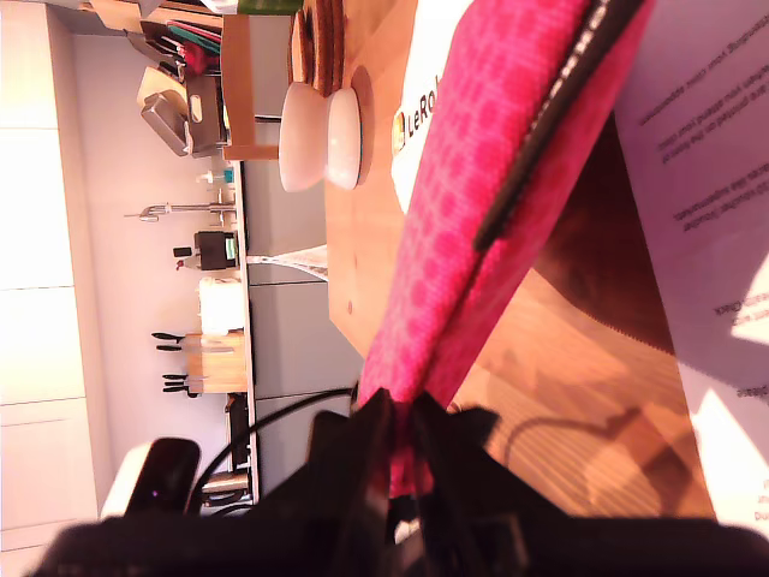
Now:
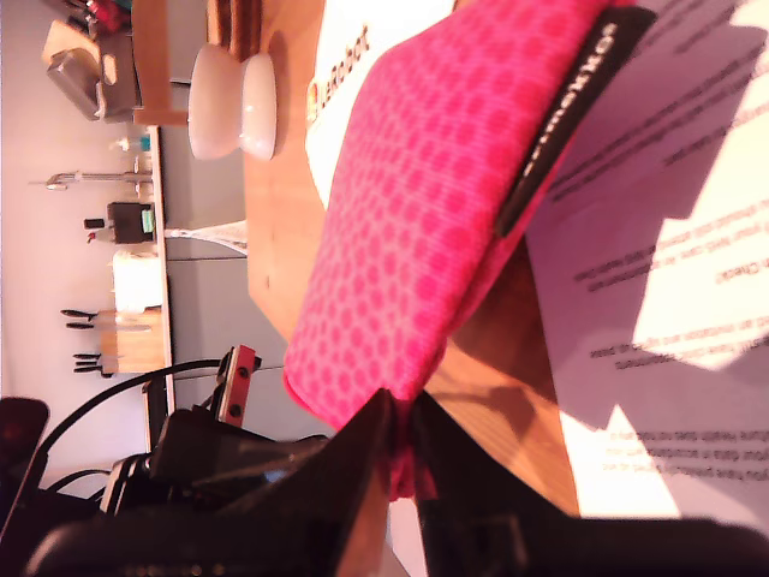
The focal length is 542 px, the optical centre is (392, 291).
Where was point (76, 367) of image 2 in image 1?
[165, 387]
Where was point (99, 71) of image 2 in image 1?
[186, 110]
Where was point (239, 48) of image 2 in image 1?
[323, 84]
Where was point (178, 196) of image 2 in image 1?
[258, 224]
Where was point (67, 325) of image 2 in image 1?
[158, 347]
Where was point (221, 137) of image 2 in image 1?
[308, 170]
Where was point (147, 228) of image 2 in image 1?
[230, 255]
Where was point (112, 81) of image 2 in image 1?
[198, 119]
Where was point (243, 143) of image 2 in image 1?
[328, 174]
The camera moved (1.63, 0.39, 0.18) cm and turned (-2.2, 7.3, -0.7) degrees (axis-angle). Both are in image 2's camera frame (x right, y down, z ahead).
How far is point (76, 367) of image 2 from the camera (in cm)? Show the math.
In image 1: (165, 387)
Lens distortion: small
With the camera's turn undone = (165, 387) rotated by (2.2, -7.3, 0.7) degrees = (79, 368)
Parallax in x = 79 - 76 = 3 px, too small to triangulate
Estimated depth ≈ 281.1 cm
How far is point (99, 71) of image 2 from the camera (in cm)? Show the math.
In image 1: (186, 110)
Lens distortion: small
With the camera's turn undone = (186, 110) rotated by (2.2, -7.3, 0.7) degrees = (101, 72)
Parallax in x = 101 - 99 = 2 px, too small to triangulate
Estimated depth ≈ 243.5 cm
